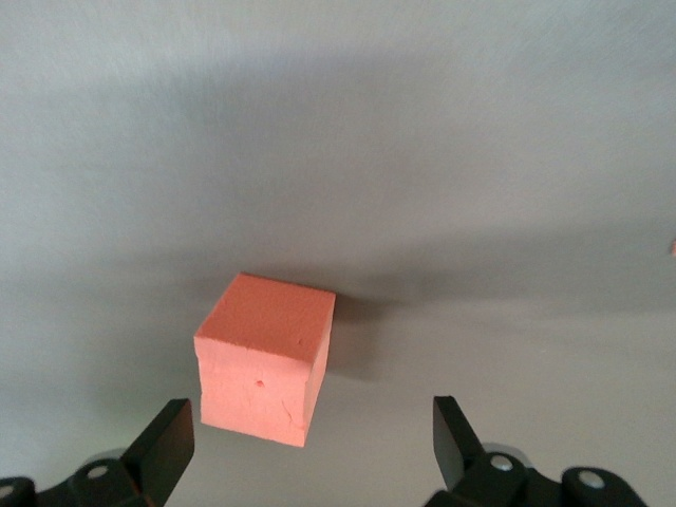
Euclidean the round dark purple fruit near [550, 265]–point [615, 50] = Not in view
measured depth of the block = 18 centimetres
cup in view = No
